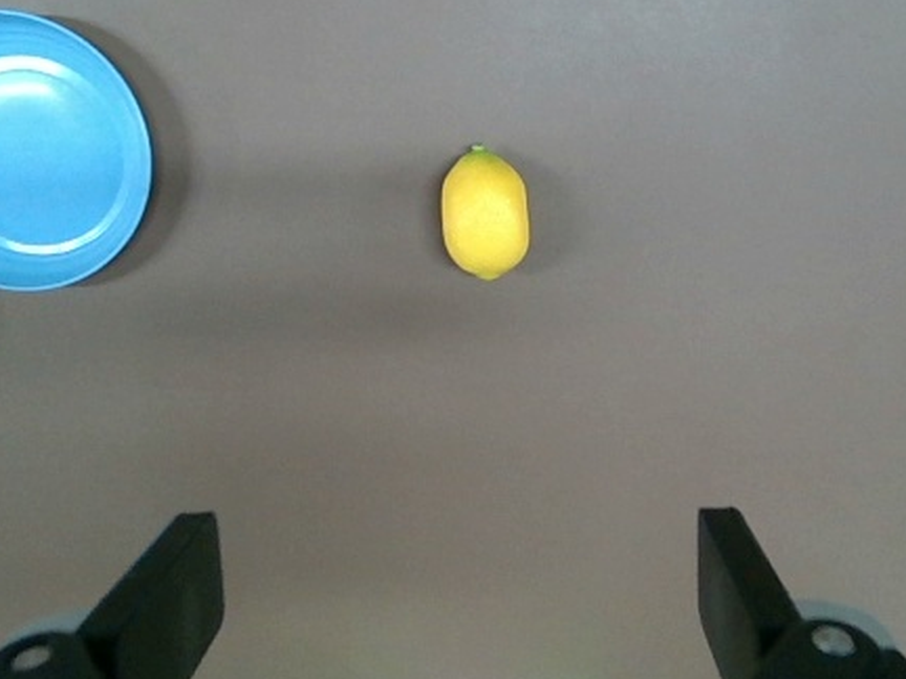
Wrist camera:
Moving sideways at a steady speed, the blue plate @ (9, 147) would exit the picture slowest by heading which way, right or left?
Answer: right
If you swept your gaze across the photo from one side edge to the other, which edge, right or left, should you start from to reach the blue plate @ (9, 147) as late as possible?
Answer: right
